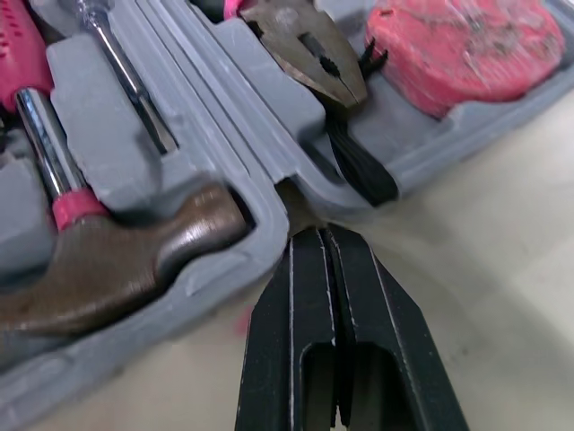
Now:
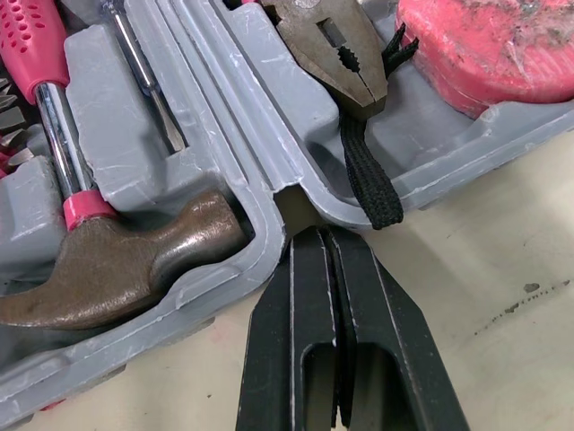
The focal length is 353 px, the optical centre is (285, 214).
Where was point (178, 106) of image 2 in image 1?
[171, 109]
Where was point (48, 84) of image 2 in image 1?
[30, 90]
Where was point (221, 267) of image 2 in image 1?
[229, 253]
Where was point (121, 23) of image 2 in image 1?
[104, 35]
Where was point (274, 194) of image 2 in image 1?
[274, 185]
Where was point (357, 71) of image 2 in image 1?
[338, 76]
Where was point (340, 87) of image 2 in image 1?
[324, 90]
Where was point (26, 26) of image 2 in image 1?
[3, 34]
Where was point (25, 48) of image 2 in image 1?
[3, 55]
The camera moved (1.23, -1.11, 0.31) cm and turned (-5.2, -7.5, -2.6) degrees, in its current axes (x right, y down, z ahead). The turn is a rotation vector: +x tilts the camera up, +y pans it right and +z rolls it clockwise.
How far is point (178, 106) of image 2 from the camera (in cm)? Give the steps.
Match in image 1: (171, 109)
Lens distortion: small
Corrected for the turn = (171, 109) rotated by (5.2, 7.5, 2.6) degrees = (223, 73)
Disparity in x = 223 − 178 = 45 px
Pixels from centre = 223 − 285 = -62 px
Depth = (focal length × move right − pixels from centre × move ahead) / disparity = (353 × 1.23 − (-62) × 0.31) / 45 = (434.19 − (-19.22)) / 45 = 453.41 / 45 = 10.1 cm
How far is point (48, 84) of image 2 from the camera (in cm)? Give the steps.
Match in image 1: (30, 90)
Lens distortion: small
Corrected for the turn = (30, 90) rotated by (5.2, 7.5, 2.6) degrees = (93, 54)
Disparity in x = 93 − 48 = 45 px
Pixels from centre = 93 − 285 = -192 px
Depth = (focal length × move right − pixels from centre × move ahead) / disparity = (353 × 1.23 − (-192) × 0.31) / 45 = (434.19 − (-59.52)) / 45 = 493.71 / 45 = 11.0 cm
